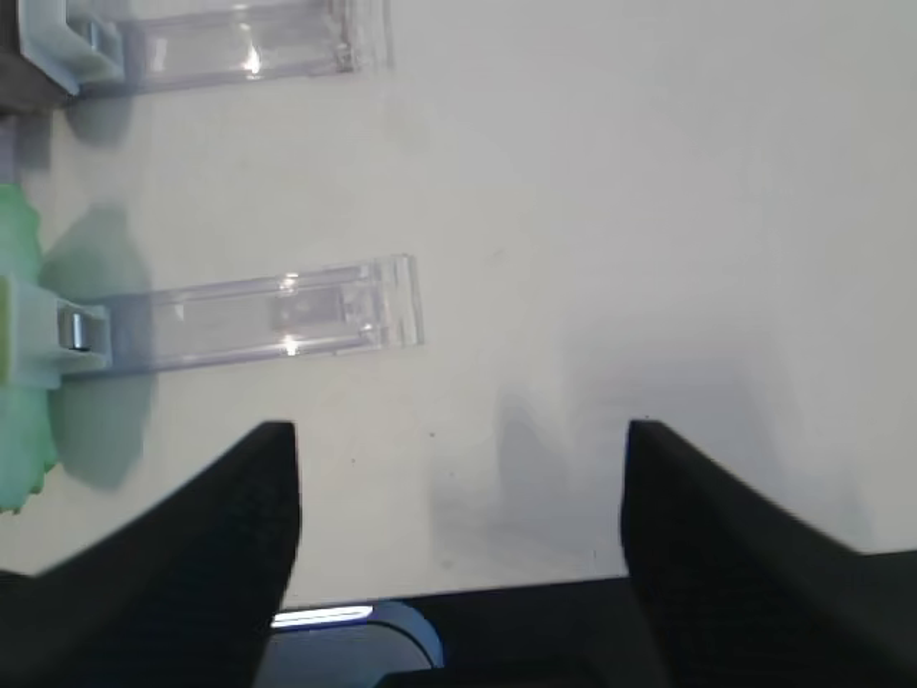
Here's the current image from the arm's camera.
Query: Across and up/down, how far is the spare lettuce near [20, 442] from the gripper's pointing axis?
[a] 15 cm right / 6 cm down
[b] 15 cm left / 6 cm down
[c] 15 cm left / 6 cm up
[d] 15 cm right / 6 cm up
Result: [b] 15 cm left / 6 cm down
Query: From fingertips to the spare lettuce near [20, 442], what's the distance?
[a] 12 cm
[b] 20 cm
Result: [b] 20 cm
